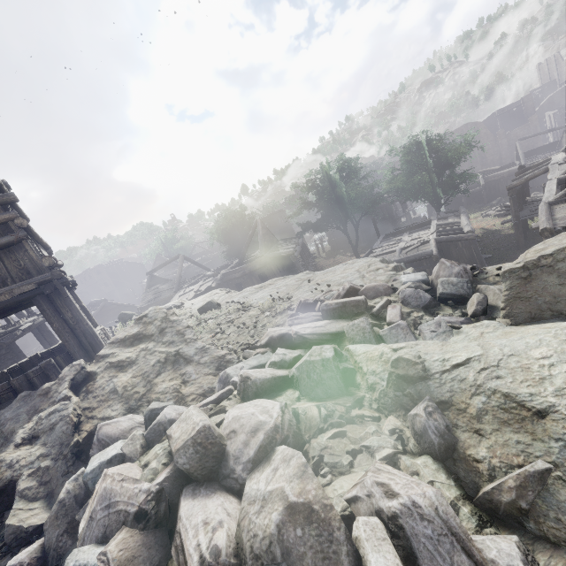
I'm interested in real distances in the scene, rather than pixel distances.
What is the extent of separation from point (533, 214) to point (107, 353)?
1047 inches

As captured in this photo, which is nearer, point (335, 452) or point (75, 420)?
point (335, 452)

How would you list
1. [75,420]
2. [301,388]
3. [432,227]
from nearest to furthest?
[301,388] → [75,420] → [432,227]

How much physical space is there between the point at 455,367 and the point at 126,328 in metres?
5.60

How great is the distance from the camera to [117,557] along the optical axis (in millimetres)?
1736

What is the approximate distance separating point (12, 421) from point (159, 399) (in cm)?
306

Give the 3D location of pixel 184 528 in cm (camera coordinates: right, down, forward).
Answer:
(-59, 146, 168)

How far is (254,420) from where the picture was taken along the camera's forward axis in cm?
222

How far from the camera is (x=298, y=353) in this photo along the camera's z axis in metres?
3.60

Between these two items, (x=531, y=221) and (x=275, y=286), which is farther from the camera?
(x=531, y=221)

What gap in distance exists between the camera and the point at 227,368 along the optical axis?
12.7ft

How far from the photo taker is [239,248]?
4191 centimetres

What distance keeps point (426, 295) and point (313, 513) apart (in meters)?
3.35

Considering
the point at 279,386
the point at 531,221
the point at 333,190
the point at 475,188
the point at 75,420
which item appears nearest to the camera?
the point at 279,386

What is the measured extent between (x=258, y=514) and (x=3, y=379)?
10974 mm

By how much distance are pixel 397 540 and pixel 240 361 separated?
306 cm

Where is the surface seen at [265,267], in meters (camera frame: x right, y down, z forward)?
(-1.50, -1.35, 24.61)

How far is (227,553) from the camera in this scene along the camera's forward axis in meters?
1.54

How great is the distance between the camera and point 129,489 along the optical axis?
2066mm

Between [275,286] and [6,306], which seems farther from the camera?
[275,286]

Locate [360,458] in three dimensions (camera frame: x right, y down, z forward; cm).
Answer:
(57, 129, 208)

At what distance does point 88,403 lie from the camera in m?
4.36

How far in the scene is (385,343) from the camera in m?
3.47
